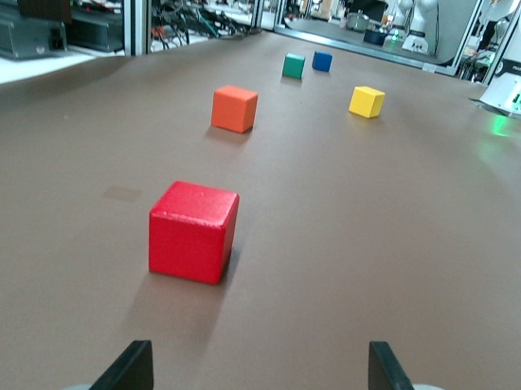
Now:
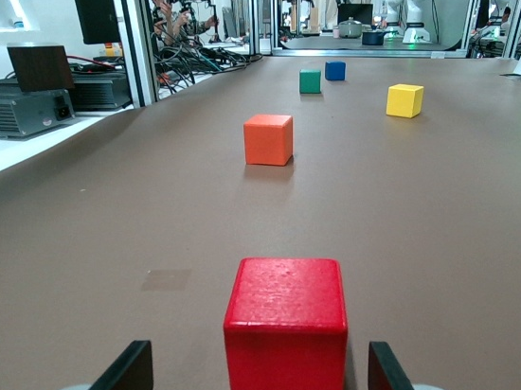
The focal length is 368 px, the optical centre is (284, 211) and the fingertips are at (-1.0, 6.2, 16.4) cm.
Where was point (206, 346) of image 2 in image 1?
[140, 237]
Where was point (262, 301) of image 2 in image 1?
[179, 205]
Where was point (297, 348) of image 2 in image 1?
[193, 236]
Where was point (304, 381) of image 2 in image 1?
[195, 260]
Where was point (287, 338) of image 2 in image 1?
[187, 227]
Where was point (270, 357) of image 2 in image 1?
[175, 238]
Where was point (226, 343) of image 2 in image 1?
[150, 224]
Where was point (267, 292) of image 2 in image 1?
[184, 201]
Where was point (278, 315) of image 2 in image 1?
[185, 213]
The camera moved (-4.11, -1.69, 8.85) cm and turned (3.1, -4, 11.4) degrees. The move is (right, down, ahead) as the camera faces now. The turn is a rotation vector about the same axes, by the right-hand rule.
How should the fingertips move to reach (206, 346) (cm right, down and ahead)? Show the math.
Same point in image 1: (140, 237)
Lens distortion: small
Corrected for the turn = (140, 237) rotated by (-3.1, 4, -11.4) degrees = (178, 281)
Disparity in y = 281 - 346 = -65 px
Pixels from centre = 281 - 211 = 70 px
Depth = (focal length * move down - pixels from centre * move ahead) / disparity = (368 * (-1.69) - 70 * 8.85) / (-65) = (-621.92 - 619.5) / (-65) = -1241.42 / (-65) = 19.1 cm
Right of the camera = (x - centre x) * depth / focal length = (206 - 284) * 19.1 / 368 = -4.0 cm
Down from the camera = (y - centre y) * depth / focal length = (346 - 211) * 19.1 / 368 = 7.0 cm
Offset = (right, down, depth) - fingertips = (-4.0, 7.0, 19.1) - (-1.0, 6.2, 16.4) = (-3.0, 0.8, 2.7) cm
If I closed now, would that point be between the fingertips? no
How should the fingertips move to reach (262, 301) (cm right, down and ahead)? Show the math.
Same point in image 1: (179, 205)
Lens distortion: small
Corrected for the turn = (179, 205) rotated by (-3.1, 4, -11.4) degrees = (209, 243)
Disparity in y = 243 - 301 = -58 px
Pixels from centre = 243 - 211 = 32 px
Depth = (focal length * move down - pixels from centre * move ahead) / disparity = (368 * (-1.69) - 32 * 8.85) / (-58) = (-621.92 - 283.2) / (-58) = -905.12 / (-58) = 15.6 cm
Right of the camera = (x - centre x) * depth / focal length = (262 - 284) * 15.6 / 368 = -0.9 cm
Down from the camera = (y - centre y) * depth / focal length = (301 - 211) * 15.6 / 368 = 3.8 cm
Offset = (right, down, depth) - fingertips = (-0.9, 3.8, 15.6) - (-1.0, 6.2, 16.4) = (0.1, -2.4, -0.8) cm
If I closed now, would that point be between the fingertips? no
